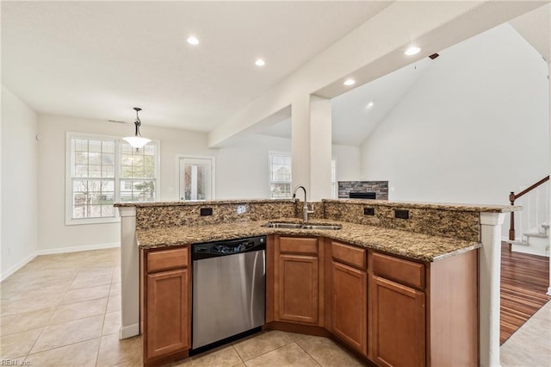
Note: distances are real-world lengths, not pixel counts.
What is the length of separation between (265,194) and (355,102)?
3.28 meters

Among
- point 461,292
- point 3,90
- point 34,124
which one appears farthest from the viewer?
point 34,124

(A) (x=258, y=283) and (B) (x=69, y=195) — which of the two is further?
(B) (x=69, y=195)

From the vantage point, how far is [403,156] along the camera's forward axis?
7.00m

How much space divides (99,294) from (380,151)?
7524 mm

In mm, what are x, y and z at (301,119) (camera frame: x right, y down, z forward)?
(322, -786, 2986)

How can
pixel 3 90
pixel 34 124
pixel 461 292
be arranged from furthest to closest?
pixel 34 124 → pixel 3 90 → pixel 461 292

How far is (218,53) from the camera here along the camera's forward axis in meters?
2.67

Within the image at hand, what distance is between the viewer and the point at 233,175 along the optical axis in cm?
642

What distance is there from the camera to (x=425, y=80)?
6312 millimetres

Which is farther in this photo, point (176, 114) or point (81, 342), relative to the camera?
point (176, 114)

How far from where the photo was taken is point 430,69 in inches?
241

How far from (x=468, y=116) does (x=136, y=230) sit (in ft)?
22.7

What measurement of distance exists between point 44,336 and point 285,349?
2094mm

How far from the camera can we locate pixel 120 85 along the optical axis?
3.41 meters

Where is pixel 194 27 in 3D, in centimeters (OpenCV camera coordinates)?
(-74, -142, 222)

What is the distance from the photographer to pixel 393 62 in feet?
6.95

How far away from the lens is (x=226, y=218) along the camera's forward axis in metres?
2.51

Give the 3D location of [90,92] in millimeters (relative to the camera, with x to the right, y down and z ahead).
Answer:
(-2765, -1360, 3650)

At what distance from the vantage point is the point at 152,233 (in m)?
1.98

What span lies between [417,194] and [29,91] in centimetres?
829

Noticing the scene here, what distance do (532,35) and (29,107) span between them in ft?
22.9
